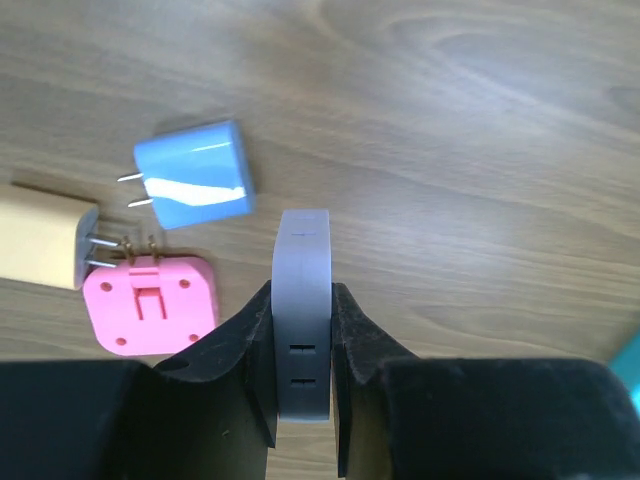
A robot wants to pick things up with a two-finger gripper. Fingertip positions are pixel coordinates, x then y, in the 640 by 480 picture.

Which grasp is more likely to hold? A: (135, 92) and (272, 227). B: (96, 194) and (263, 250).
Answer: A

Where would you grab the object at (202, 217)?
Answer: [[135, 179], [269, 156]]

